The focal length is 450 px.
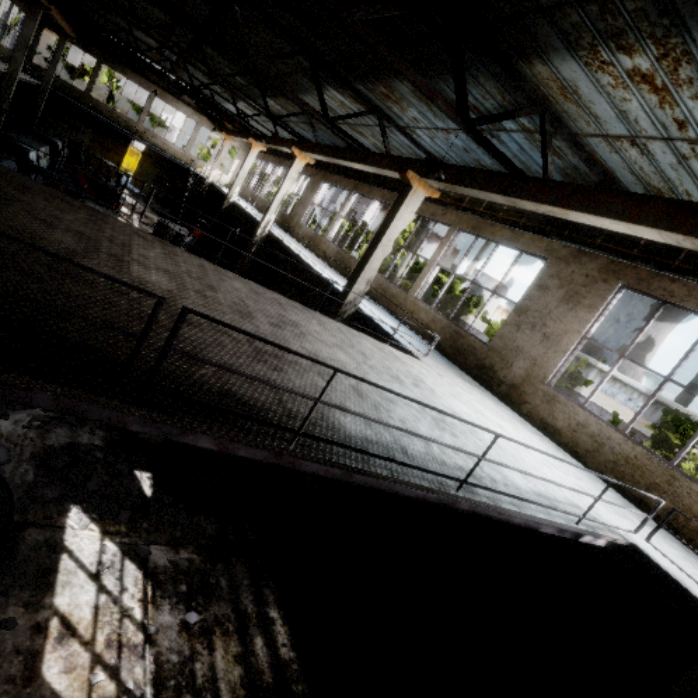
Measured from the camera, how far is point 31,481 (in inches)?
257

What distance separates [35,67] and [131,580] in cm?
3979

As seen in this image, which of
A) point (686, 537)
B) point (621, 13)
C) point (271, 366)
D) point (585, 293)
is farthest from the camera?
point (585, 293)

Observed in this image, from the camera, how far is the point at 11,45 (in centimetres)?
2923

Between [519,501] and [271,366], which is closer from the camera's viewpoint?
[271,366]

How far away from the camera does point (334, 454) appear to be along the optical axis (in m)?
3.48

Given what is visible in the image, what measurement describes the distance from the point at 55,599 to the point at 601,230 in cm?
1226

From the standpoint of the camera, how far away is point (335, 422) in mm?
4081

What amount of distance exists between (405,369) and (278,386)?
218 inches

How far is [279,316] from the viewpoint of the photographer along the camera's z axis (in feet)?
21.5

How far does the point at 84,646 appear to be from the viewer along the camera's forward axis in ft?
16.6

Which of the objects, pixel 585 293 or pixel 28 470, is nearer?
pixel 28 470

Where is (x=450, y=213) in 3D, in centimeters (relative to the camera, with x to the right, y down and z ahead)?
(332, -451, 1518)

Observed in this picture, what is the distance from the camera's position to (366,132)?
1810 centimetres

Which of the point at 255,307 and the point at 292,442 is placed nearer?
the point at 292,442

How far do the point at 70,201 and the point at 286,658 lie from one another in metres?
7.15

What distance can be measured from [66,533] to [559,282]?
1119 cm

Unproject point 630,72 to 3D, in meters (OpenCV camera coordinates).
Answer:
(4.06, -4.04, 6.82)

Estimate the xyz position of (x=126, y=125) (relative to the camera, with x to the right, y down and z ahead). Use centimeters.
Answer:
(-1812, -1817, 3466)

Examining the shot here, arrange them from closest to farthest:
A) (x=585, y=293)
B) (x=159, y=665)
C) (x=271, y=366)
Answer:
(x=271, y=366), (x=159, y=665), (x=585, y=293)

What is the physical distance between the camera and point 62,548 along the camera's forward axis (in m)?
5.91

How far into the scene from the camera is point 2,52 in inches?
1075

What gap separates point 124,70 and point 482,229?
112 feet
